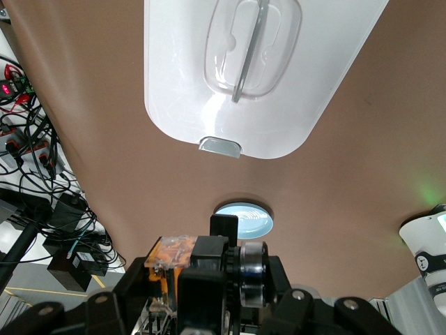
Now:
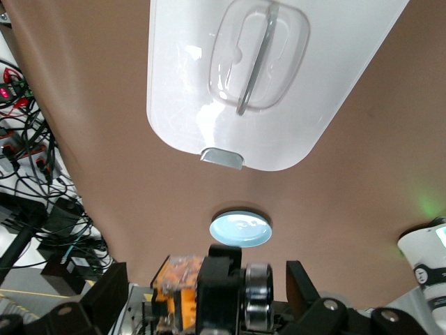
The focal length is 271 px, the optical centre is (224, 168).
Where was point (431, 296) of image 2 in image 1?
[432, 282]
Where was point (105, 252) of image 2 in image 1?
[109, 247]
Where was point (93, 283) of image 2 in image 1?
[97, 277]
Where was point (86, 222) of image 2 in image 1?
[89, 217]
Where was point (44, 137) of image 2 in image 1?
[46, 133]
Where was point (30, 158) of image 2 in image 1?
[33, 153]
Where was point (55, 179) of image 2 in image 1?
[58, 175]
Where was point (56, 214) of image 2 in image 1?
[60, 209]
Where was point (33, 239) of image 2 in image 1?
[39, 234]
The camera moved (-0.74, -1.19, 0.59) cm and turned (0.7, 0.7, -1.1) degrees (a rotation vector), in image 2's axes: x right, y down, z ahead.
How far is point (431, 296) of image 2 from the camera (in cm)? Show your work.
Match in image 1: (432, 282)
Lens distortion: small
Corrected for the turn = (432, 282) rotated by (-0.7, -0.7, 1.1) degrees = (426, 289)
Parallax in y = 289 - 296 = -7 px, too small to triangulate
Depth by eye ≈ 64.4 cm
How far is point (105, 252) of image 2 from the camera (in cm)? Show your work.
Match in image 1: (109, 247)
Lens distortion: small
Corrected for the turn = (109, 247) rotated by (-0.7, -0.7, 1.1) degrees = (103, 249)
Parallax in y = 249 - 252 = -3 px, too small to triangulate
Depth by eye ≈ 104.5 cm
